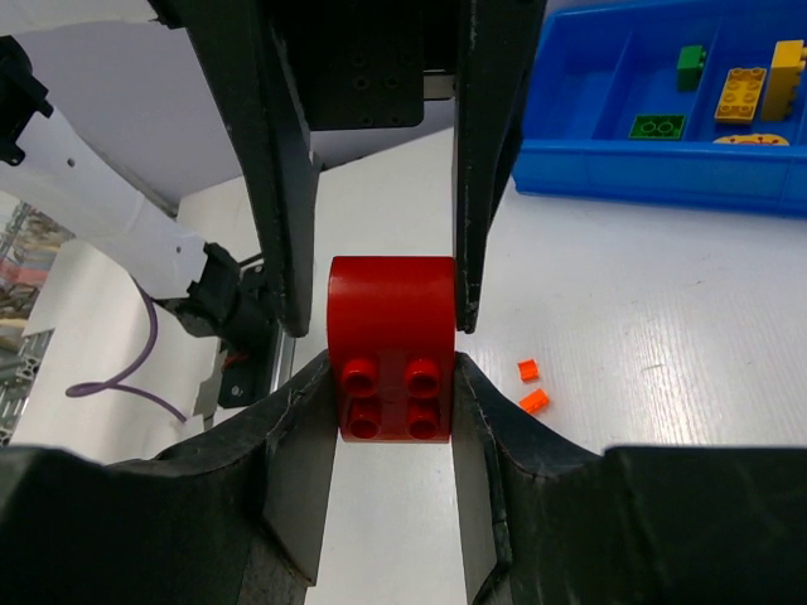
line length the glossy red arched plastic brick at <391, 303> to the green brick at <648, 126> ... 49 centimeters
